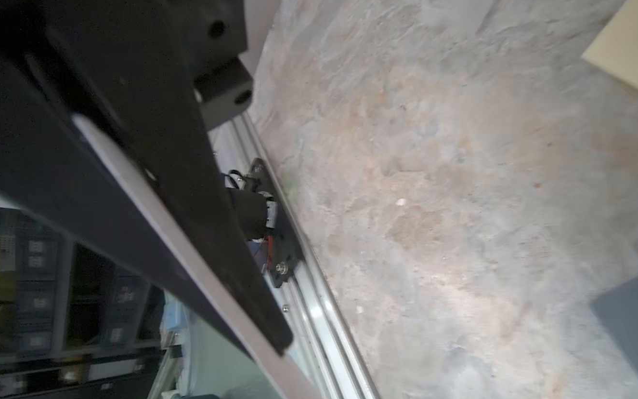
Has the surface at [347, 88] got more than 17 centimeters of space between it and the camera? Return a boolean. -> true
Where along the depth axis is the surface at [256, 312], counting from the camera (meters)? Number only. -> 0.076
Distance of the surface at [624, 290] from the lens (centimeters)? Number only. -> 15.3
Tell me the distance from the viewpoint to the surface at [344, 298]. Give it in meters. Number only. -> 0.343
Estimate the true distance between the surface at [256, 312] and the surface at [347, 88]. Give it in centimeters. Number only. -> 34.9
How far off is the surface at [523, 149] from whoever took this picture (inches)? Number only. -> 8.4
